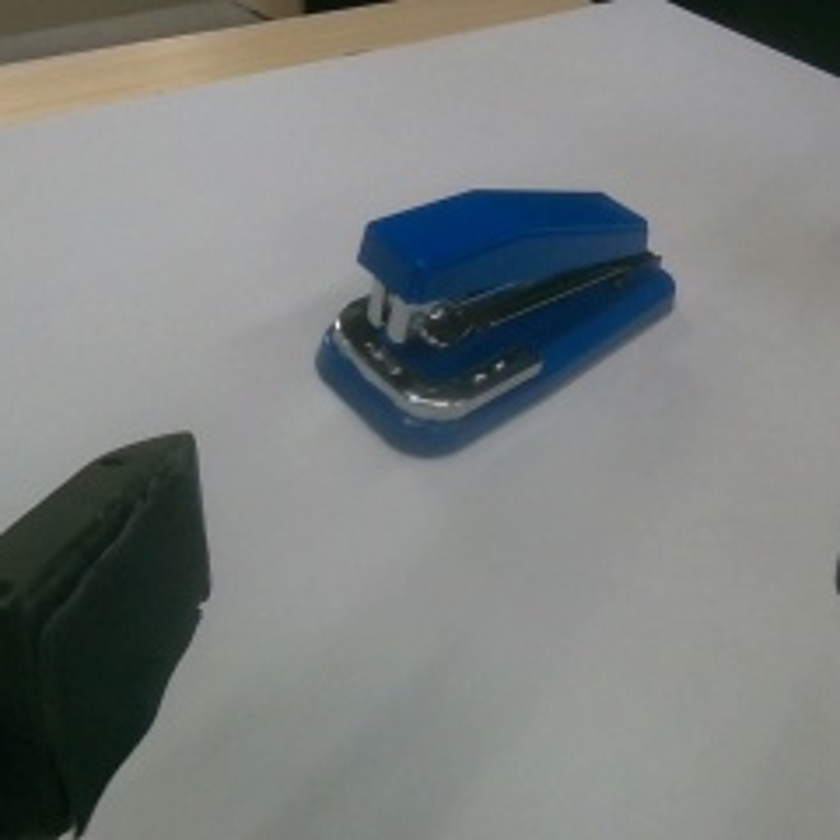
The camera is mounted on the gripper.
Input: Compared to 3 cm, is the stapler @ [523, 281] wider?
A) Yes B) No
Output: A
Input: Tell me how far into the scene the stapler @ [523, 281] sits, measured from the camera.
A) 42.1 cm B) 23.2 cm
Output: B
